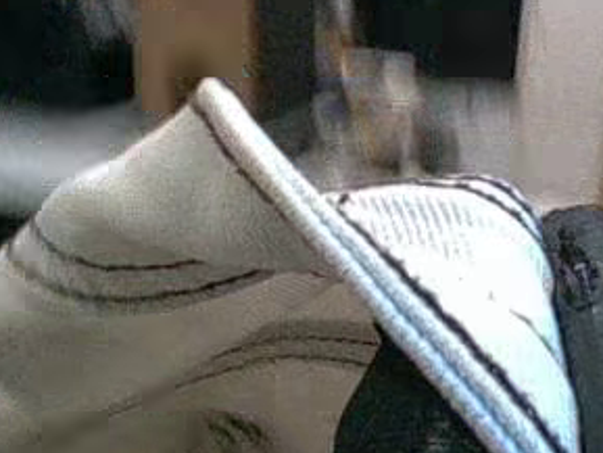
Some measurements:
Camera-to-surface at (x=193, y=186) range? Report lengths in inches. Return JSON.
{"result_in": 3.2}
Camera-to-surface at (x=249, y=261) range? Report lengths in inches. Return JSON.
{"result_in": 3.2}
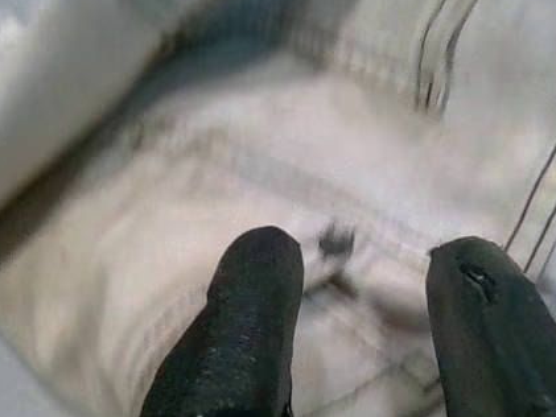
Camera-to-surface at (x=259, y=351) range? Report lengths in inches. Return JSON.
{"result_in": 2.6}
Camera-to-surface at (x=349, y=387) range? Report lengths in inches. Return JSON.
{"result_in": 4.5}
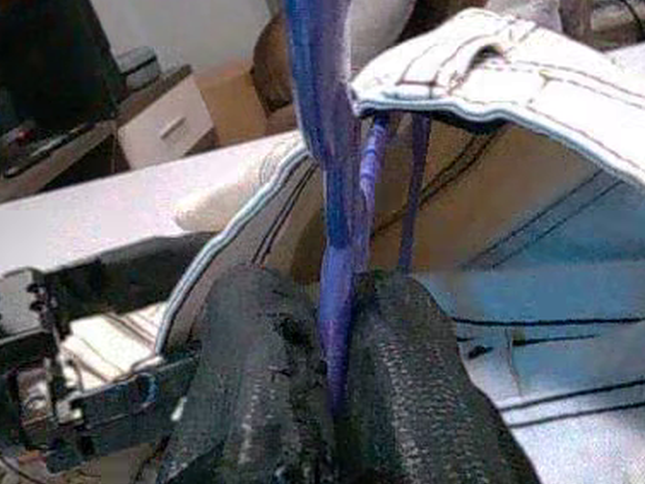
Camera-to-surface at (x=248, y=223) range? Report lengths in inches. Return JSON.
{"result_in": 6.3}
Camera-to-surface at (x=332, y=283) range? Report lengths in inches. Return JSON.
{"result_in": 3.2}
